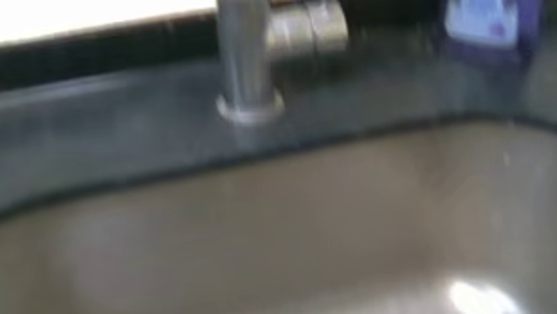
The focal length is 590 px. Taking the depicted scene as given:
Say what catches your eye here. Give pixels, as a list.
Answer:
- sink basin (260, 307)

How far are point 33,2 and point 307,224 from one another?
0.28m

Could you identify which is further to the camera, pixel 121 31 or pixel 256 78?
pixel 121 31

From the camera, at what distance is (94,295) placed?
39.0 centimetres

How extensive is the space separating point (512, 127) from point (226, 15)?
0.22 m

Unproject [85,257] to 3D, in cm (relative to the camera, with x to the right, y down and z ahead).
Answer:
(-12.6, 6.5, 37.8)

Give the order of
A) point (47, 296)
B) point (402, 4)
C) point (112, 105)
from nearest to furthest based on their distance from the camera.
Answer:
point (47, 296) → point (112, 105) → point (402, 4)

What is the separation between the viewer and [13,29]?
18.27 inches

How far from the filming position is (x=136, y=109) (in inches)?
17.43

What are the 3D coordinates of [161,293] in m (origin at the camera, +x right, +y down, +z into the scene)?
(-0.082, 0.094, 0.405)

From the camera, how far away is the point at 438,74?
48.3 cm

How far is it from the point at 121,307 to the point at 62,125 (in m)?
0.14

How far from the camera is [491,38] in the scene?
51.5cm

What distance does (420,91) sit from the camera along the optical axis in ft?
1.51

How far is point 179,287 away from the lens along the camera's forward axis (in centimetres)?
40.7

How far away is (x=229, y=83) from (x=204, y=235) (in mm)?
111

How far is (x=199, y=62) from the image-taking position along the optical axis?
50.3cm

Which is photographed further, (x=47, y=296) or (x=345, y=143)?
(x=345, y=143)
